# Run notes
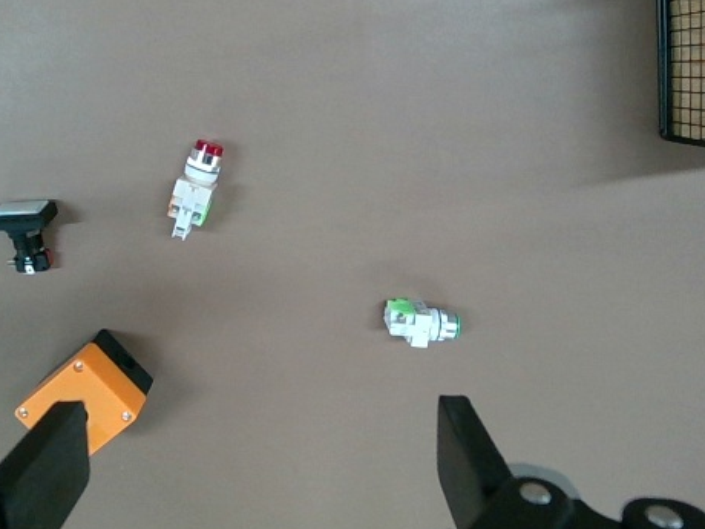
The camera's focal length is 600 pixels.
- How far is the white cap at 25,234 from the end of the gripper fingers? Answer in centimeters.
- 40.4cm
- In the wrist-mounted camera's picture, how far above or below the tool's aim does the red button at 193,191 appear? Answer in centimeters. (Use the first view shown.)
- 3.1cm up
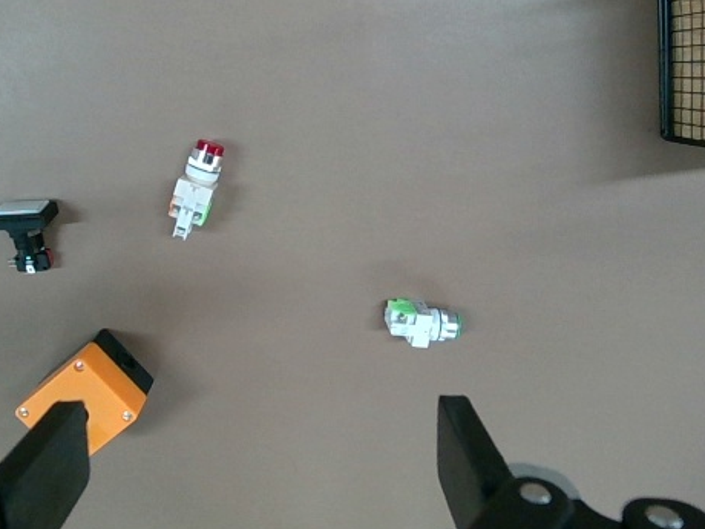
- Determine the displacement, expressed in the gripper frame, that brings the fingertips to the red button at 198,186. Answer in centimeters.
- 7.7cm to the left, 3.4cm up, 33.2cm forward
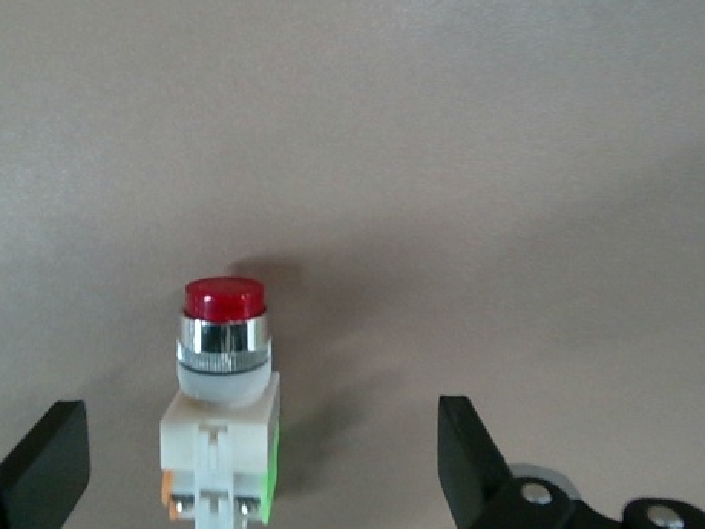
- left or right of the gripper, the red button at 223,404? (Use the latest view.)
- left
